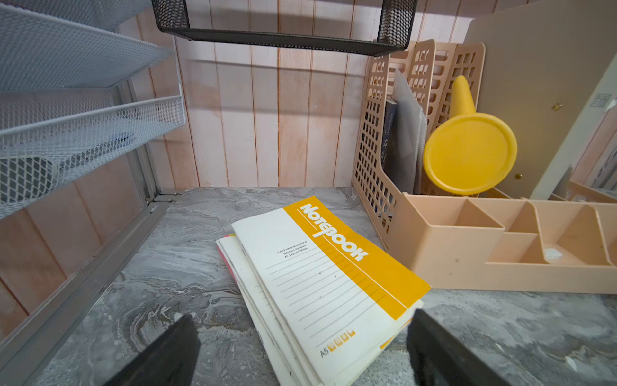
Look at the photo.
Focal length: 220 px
### How close are the fingertips to the lined notebook, distance-wise, in centimetres? Round it.
12

